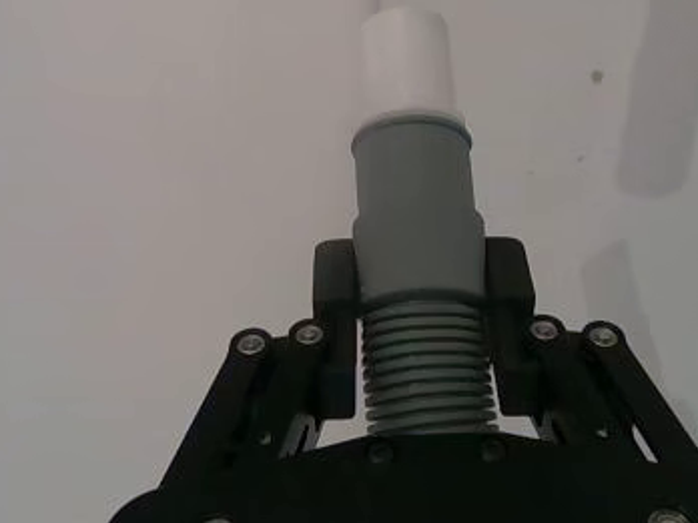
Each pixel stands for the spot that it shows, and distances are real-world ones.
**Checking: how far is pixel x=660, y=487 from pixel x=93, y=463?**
Roughly 30.0 centimeters.

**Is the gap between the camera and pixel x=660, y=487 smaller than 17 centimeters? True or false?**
True.

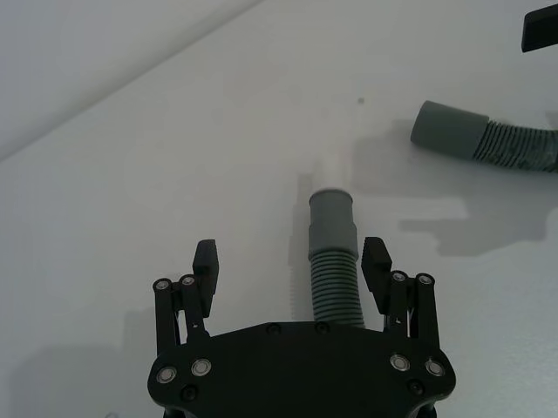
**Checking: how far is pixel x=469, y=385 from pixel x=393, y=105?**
Roughly 19.4 centimeters.

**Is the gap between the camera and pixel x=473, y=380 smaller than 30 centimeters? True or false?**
True.

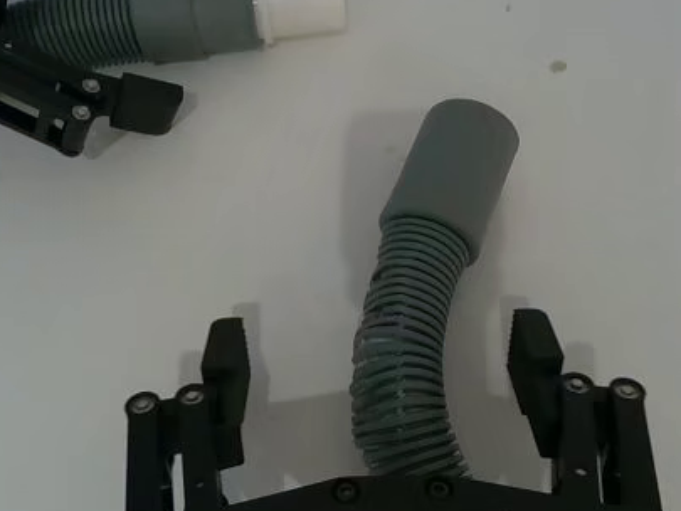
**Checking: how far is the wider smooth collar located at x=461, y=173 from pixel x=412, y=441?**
Roughly 6.2 centimeters.

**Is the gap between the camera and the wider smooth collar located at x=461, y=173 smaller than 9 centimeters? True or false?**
False.

